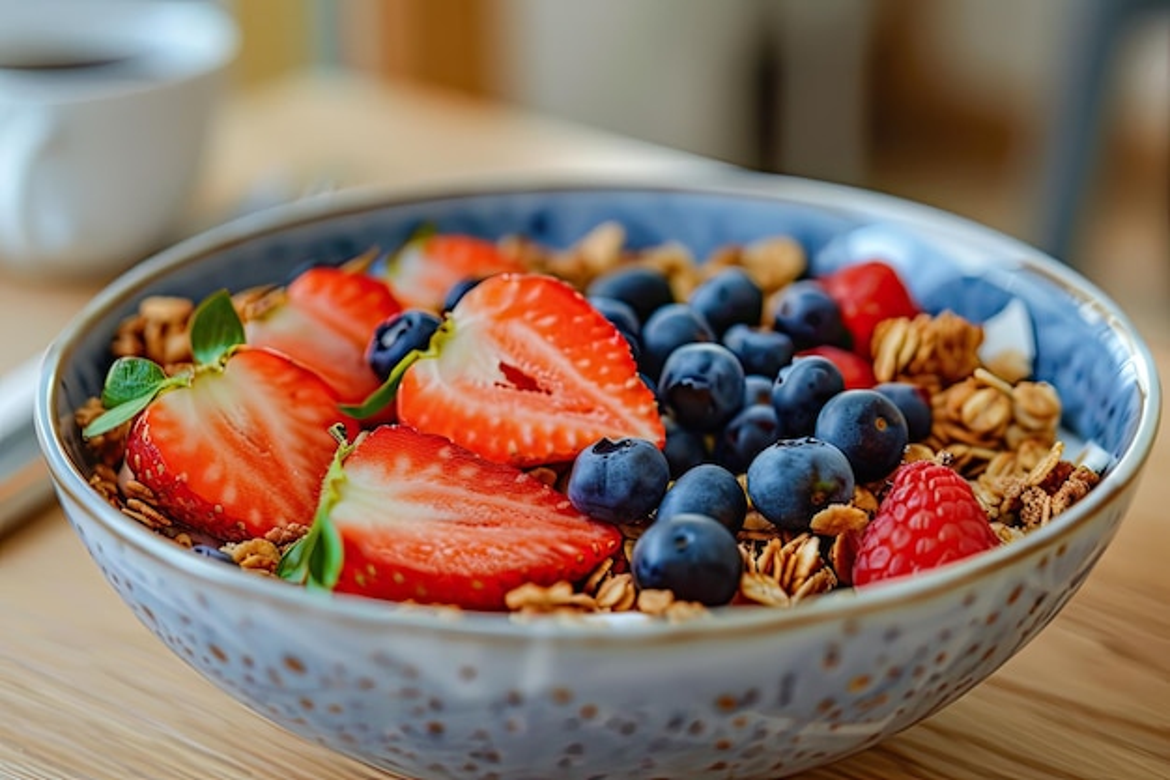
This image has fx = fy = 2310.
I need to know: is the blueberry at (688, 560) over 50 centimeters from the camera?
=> Nope
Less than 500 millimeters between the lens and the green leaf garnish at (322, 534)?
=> Yep
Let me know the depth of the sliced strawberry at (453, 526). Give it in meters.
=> It's about 0.327 meters away.
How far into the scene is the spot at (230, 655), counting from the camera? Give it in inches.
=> 12.0 inches from the camera.
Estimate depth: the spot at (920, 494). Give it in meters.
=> About 0.332 meters from the camera.
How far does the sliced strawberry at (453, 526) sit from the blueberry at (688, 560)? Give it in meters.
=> ~0.035 meters
